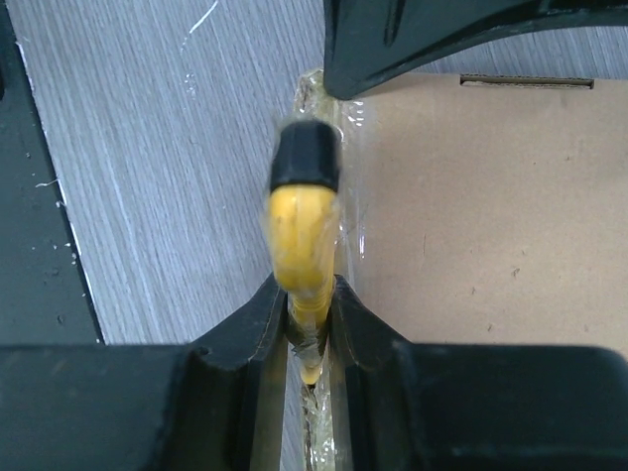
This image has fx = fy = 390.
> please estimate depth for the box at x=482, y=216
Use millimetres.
165 millimetres
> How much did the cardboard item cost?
The photo doesn't show a price, so I can't tell what it cost.
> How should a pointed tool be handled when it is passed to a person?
Keep the tip pointed away from them.
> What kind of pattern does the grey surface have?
It has fine, streaky lines running along it, like wood grain or brushed metal.
